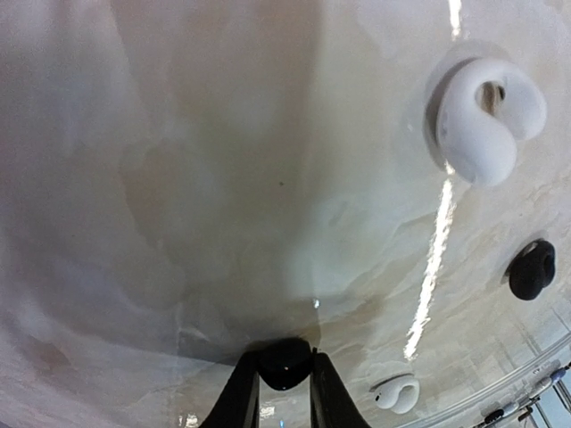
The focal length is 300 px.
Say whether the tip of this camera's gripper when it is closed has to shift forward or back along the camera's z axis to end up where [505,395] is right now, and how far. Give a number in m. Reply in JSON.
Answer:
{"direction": "forward", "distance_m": 0.251}

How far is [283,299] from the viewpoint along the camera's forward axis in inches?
3.02

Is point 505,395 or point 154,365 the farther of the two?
point 505,395

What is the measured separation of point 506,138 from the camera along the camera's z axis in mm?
45

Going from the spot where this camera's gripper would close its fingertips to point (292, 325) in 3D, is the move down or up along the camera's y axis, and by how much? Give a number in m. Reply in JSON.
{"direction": "up", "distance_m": 0.019}

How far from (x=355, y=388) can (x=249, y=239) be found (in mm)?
110

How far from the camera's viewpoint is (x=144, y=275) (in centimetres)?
6.5

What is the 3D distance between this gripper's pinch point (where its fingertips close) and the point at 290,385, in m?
0.007

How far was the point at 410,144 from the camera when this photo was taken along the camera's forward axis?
0.187ft

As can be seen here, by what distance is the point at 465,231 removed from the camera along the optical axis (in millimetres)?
75

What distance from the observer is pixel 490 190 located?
0.068m

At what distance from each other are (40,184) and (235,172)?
41 mm

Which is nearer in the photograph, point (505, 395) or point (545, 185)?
point (545, 185)

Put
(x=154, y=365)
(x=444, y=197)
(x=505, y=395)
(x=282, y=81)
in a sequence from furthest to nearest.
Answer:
(x=505, y=395)
(x=154, y=365)
(x=444, y=197)
(x=282, y=81)

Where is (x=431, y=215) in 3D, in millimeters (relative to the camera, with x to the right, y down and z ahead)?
(37, 1, 69)

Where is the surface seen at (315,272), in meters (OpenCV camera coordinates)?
(0.008, 0.015, 0.073)

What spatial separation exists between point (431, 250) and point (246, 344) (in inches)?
2.41

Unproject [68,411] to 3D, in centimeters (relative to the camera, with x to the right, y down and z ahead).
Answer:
(-12.0, 11.3, 11.4)

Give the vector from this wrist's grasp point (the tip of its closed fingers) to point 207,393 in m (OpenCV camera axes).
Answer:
(-0.031, 0.022, 0.014)

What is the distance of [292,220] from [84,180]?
0.043 m

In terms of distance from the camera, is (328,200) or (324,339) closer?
(328,200)

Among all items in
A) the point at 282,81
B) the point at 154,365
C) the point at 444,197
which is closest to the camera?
the point at 282,81

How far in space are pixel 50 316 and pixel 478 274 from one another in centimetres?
14.1

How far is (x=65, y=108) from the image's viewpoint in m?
0.042

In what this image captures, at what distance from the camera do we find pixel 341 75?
0.047 metres

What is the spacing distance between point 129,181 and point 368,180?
0.047 metres

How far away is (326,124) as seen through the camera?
2.06 inches
